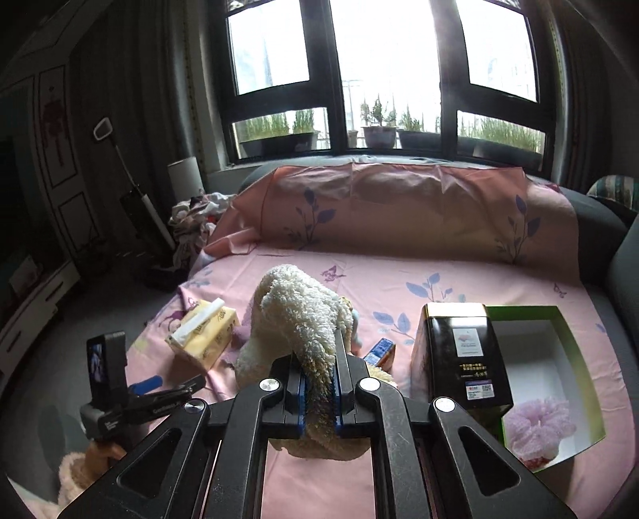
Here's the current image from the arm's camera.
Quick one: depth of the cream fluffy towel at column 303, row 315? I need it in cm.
Around 11.6 cm
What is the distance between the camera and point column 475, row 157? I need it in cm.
Around 103.6 cm
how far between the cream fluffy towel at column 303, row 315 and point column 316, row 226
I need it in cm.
Around 60.3 cm
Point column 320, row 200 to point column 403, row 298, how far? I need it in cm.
Around 35.4 cm
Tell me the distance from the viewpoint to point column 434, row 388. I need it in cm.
Around 19.7 cm
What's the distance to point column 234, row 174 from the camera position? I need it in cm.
Around 126.6 cm
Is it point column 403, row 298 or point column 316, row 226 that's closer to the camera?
Point column 403, row 298
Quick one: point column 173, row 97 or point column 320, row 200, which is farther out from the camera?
Point column 173, row 97
